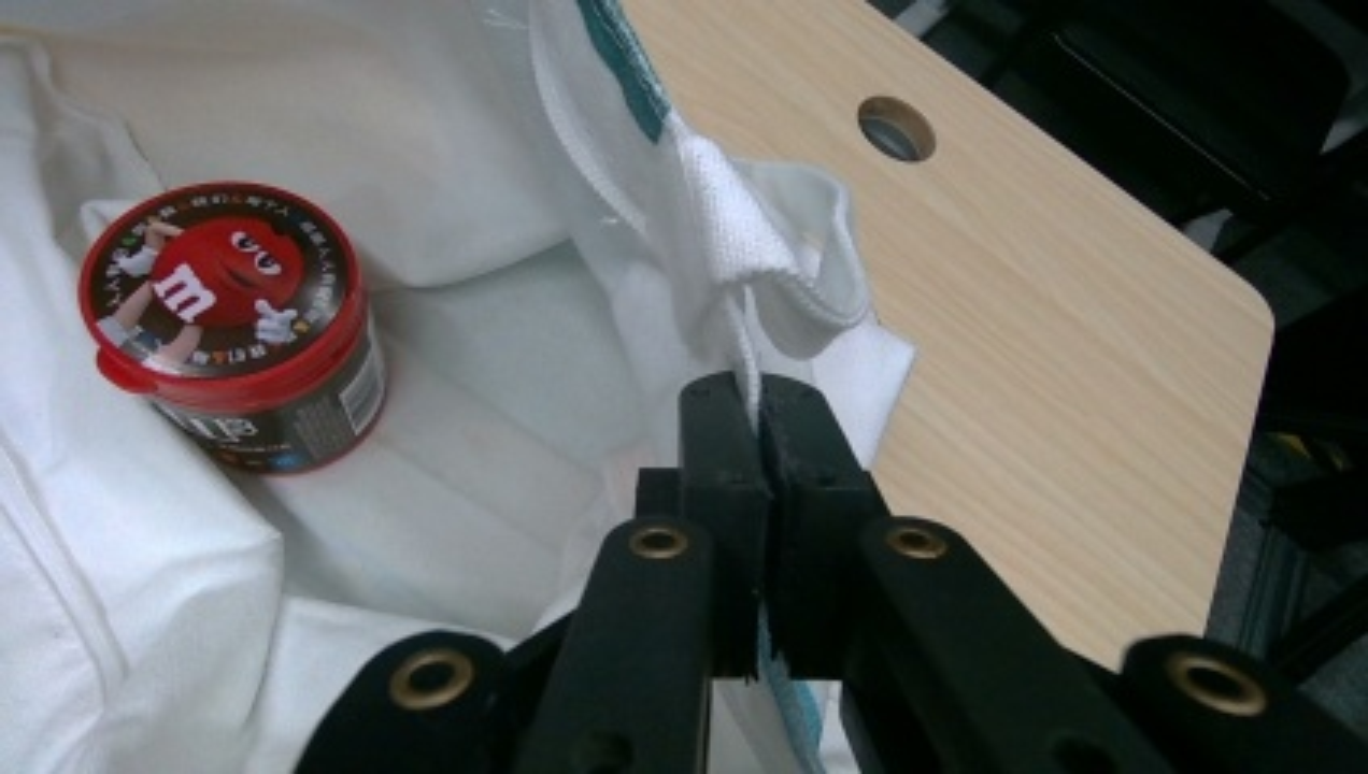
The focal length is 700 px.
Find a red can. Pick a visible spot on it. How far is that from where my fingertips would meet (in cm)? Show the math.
Where the fingertips would meet: pixel (738, 427), depth ≈ 11.2 cm
Red can: pixel (224, 314), depth ≈ 17.9 cm
Forward = object depth - fingertip depth = 17.9 - 11.2 = 6.7 cm
Right of the fingertips ≈ -12.7 cm
Down from the fingertips ≈ -2.5 cm
Straight-line distance = √(forward² + right² + down²) = √(6.7² + (-12.7)² + (-2.5)²) = 14.6 cm
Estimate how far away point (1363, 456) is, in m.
1.178
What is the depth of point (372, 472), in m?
0.245
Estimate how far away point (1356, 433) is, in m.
1.087
